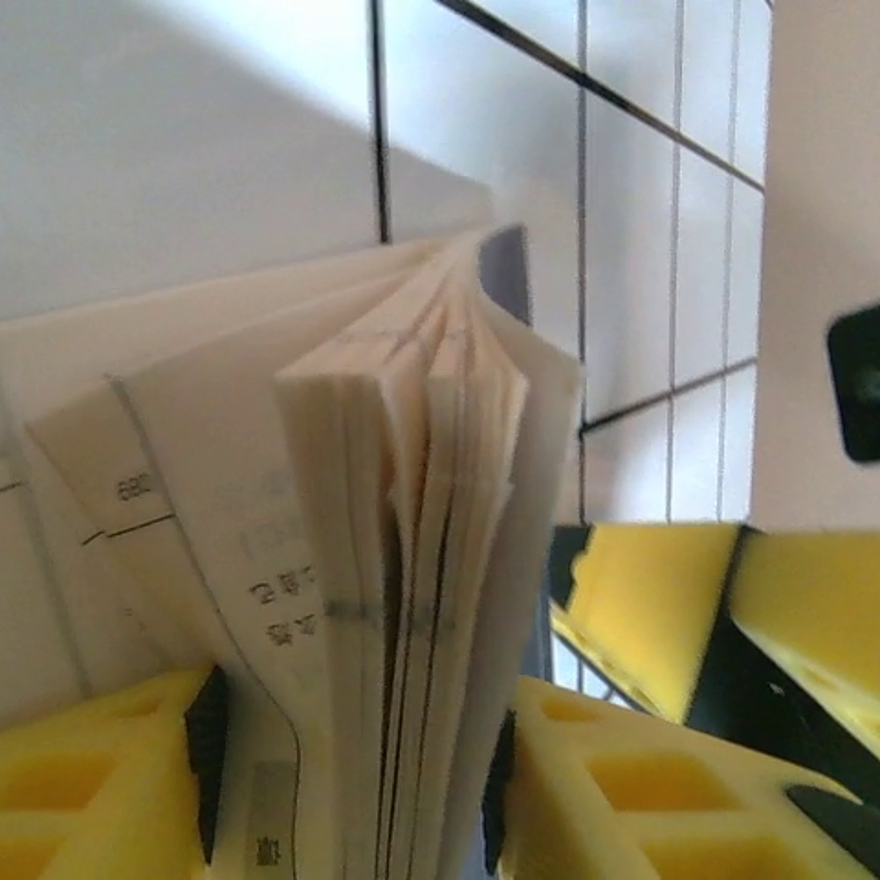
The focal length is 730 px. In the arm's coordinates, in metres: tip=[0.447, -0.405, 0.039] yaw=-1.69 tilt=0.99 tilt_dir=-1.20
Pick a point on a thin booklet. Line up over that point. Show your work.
Thin booklet: at (382, 550)
Going straight down, the gripper lands at: (334, 702)
Gap right in the picture ≈ -0.012 m (measured parallel to the ground, though from here the point appears right of the landing spot)
Gap up in the picture ≈ 0.025 m
Picture right, in the arm's axes = (cos(yaw), sin(yaw)) = (cos(-1.69), sin(-1.69)) = (-0.119, -0.993)
Picture up, in the arm's axes = (-sin(yaw), cos(yaw)) = (0.993, -0.119)
Move = gap right * picture right + gap up * picture up = -0.012 * (-0.119, -0.993) + 0.025 * (0.993, -0.119) = (0.026, 0.009) m
Goal = tip + move = (0.447, -0.405) + (0.026, 0.009) = (0.473, -0.396) m
Length of the move = sqrt(0.026^2 + 0.009^2) = 0.028 m
Lined up to begin with (within 0.02 m)? 0.028 >= 0.02, so no
